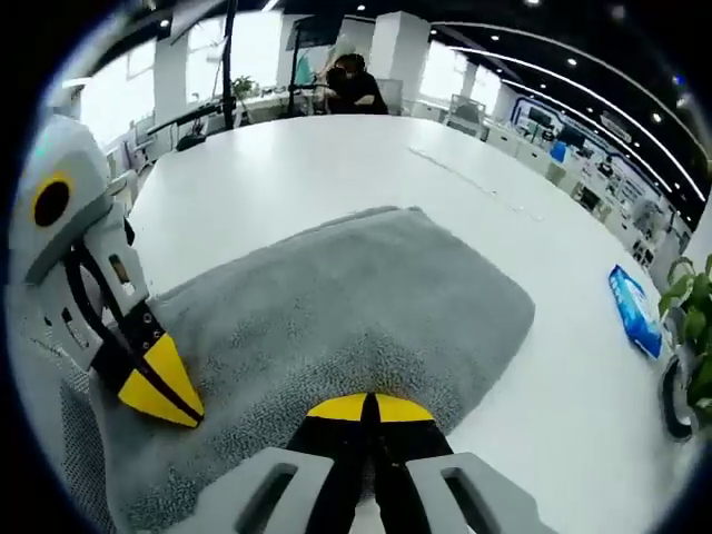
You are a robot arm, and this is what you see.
30 inches — is the white table at (334, 156) closer than that to the camera? Answer yes or no. Answer: Yes.
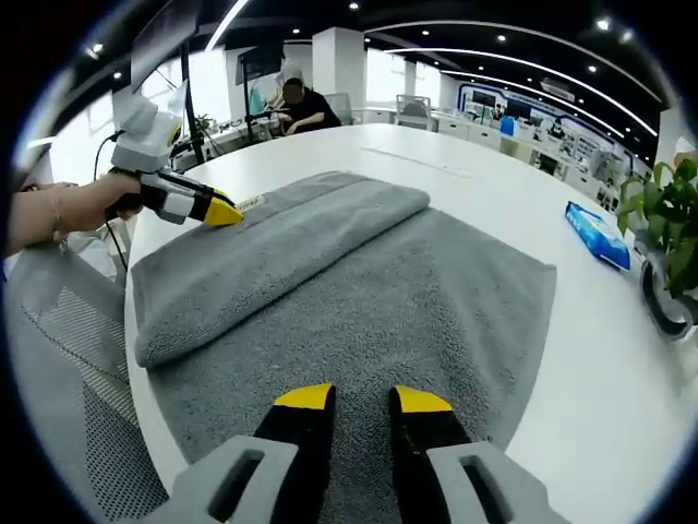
10 inches — is the surface at (437, 377) closer than that to the camera? Answer yes or no. Answer: Yes.
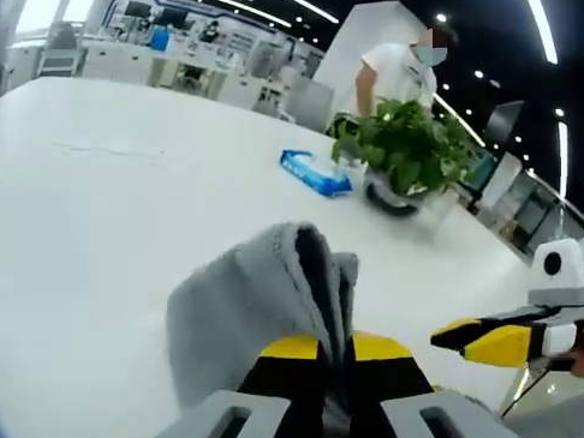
9 inches — is the plant at (403, 150) closer than that to the camera? Answer yes or no. Answer: No.
